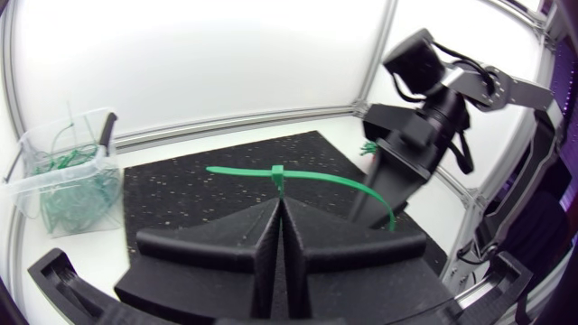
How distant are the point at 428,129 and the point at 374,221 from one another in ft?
0.315

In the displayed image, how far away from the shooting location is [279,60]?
60.5 cm

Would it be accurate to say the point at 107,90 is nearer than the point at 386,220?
No

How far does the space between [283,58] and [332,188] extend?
420mm

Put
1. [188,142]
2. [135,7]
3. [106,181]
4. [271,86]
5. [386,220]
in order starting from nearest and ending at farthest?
[386,220] < [106,181] < [135,7] < [188,142] < [271,86]

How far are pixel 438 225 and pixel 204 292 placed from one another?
25.48 inches

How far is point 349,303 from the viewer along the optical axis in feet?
0.098

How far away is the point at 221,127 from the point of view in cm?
59.6

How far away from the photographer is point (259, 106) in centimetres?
67.2

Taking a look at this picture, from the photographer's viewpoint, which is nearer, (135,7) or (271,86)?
(135,7)

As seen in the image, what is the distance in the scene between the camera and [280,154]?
551mm

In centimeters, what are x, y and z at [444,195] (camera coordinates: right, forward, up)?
(59.2, 54.9, -17.4)

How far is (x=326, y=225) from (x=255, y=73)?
1.949 ft

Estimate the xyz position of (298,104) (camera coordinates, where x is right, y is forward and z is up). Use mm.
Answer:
(68, 761, 163)

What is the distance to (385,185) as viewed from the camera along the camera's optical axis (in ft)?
0.545

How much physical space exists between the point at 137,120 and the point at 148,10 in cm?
29.6

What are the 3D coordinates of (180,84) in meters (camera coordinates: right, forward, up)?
(-0.269, 0.484, 0.168)

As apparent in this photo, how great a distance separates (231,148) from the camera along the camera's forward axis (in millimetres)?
532

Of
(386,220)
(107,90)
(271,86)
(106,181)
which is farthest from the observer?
(271,86)

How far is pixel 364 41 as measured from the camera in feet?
2.408

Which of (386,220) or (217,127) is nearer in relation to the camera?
(386,220)

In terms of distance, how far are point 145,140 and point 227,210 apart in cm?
31.3

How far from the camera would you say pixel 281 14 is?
0.509 meters
